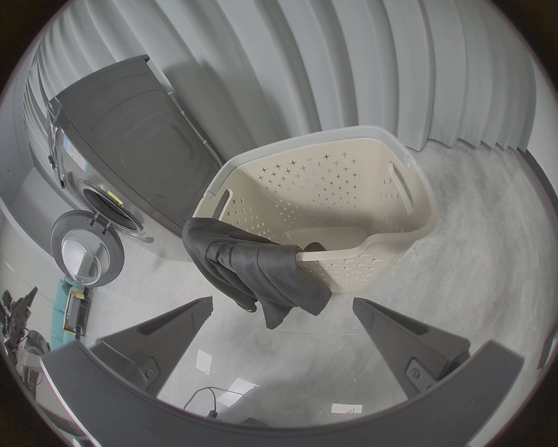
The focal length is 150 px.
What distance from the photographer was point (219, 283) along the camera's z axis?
26.9 cm

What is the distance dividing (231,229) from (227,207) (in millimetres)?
80

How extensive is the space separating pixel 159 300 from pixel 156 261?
33.3 cm

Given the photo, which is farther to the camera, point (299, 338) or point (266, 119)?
point (266, 119)

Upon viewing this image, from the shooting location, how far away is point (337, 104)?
0.503 m

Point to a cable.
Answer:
(214, 400)

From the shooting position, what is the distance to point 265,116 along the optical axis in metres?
0.623

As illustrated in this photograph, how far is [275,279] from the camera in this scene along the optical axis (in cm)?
20.9

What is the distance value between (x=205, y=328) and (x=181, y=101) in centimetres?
97.2

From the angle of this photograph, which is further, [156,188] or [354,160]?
[156,188]

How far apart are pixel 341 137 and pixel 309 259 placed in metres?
0.261

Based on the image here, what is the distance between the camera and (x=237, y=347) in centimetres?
41.4

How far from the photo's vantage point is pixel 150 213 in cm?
35.1

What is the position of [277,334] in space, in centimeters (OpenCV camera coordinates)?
(-0.6, 34.7, 40.4)

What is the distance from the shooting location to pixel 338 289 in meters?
0.360

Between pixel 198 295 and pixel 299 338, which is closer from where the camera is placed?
pixel 299 338

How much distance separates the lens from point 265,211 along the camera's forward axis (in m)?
0.492

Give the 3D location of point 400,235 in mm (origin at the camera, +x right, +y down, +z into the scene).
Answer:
(119, 12, 124)
